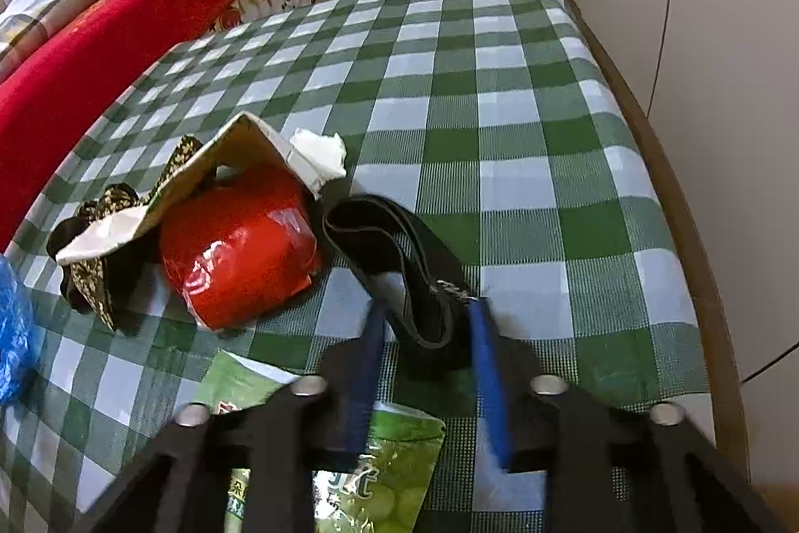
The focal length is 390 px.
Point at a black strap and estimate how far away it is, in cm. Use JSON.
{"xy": [376, 234], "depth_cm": 13.5}
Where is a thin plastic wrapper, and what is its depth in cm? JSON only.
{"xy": [365, 512], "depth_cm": 9.4}
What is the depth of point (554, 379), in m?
0.078
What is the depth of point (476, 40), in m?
0.262
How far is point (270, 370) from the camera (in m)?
0.129
